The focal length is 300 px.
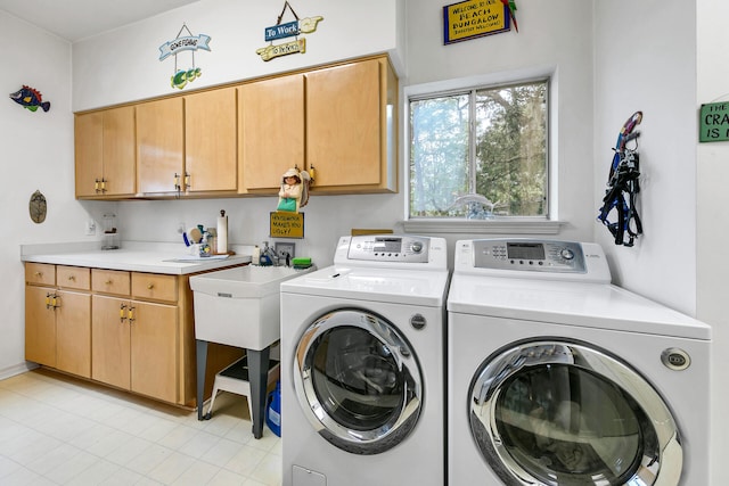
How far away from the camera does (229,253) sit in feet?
7.88

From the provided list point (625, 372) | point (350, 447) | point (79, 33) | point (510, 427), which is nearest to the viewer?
point (625, 372)

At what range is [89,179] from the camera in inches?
103

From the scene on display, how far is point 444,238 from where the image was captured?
1807 mm

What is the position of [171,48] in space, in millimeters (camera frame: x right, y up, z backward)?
(-1411, 1423, -2215)

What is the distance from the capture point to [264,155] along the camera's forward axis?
1.93m

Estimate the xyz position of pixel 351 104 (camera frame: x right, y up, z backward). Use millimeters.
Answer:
(-74, 790, -1724)

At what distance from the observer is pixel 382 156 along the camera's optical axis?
1.69 m

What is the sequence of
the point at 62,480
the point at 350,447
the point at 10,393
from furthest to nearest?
the point at 10,393
the point at 62,480
the point at 350,447

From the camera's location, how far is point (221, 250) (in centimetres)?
237

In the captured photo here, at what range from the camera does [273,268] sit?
218cm

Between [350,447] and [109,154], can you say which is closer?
[350,447]

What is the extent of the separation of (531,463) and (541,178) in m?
1.52

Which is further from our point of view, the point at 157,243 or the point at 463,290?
the point at 157,243

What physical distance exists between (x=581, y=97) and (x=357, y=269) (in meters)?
1.54

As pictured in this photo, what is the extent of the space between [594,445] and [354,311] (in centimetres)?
85

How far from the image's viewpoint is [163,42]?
88.9 inches

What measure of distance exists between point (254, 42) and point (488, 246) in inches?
75.7

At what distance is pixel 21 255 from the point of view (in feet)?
7.88

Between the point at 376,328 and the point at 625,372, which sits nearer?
the point at 625,372

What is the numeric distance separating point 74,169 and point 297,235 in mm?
2226

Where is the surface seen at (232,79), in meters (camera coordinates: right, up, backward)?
(-0.87, 1.09, -2.01)

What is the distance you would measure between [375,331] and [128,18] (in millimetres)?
3047
